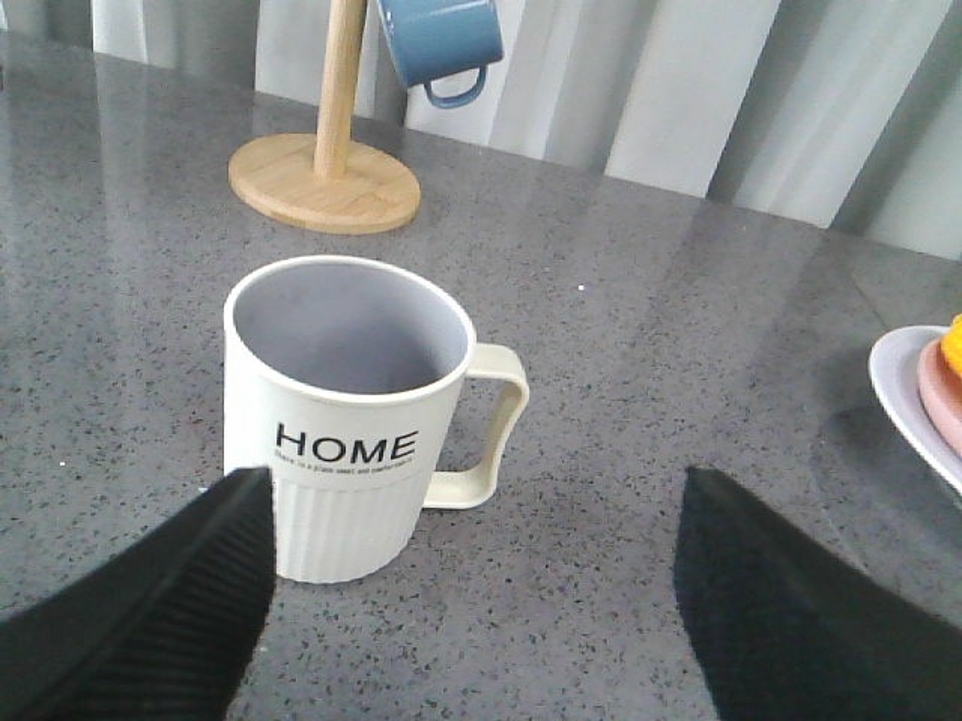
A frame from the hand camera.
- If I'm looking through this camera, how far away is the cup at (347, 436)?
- Roughly 22.2 centimeters.
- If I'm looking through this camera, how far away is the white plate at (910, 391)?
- Roughly 41.6 centimeters.
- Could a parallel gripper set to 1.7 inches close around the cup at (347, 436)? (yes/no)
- No.
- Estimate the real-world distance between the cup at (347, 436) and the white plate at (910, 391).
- The distance is about 34.0 centimeters.
